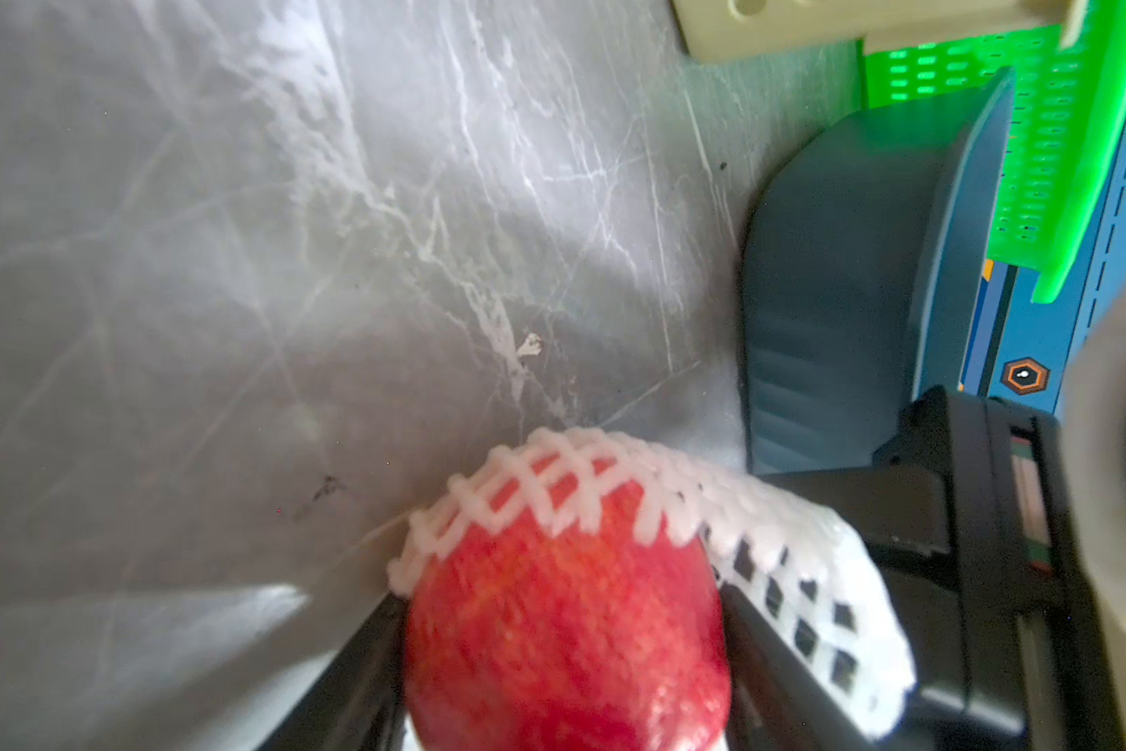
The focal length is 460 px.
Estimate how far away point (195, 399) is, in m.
0.070
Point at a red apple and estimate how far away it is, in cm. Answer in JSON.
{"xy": [568, 660], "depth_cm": 7.1}
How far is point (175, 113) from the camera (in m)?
0.063
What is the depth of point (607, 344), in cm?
13.7
